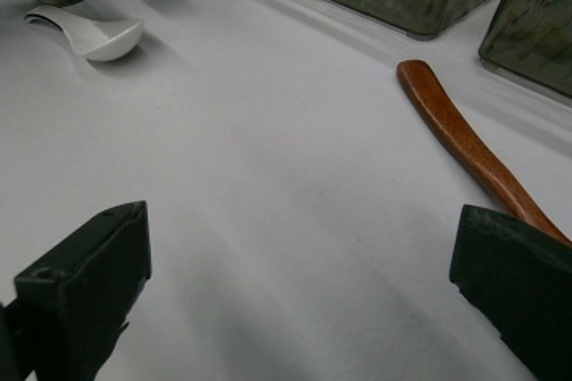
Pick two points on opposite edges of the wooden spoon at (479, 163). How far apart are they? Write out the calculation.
Physical span ≈ 1.3 cm
Opposite edges: (469, 172), (493, 152)
Span in the image = √((493 - 469)² + (172 - 152)²) = 31 px
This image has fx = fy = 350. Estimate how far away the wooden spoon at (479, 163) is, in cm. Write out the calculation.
Distance = focal length × physical span / span in the image = 350 × 1.3 / 31 = 14.7 cm
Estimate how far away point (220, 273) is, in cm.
12.6
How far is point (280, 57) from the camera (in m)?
0.200
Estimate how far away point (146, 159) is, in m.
0.164
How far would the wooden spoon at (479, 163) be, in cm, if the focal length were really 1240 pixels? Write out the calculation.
Distance = focal length × physical span / span in the image = 1240 × 1.3 / 31 = 52.0 cm
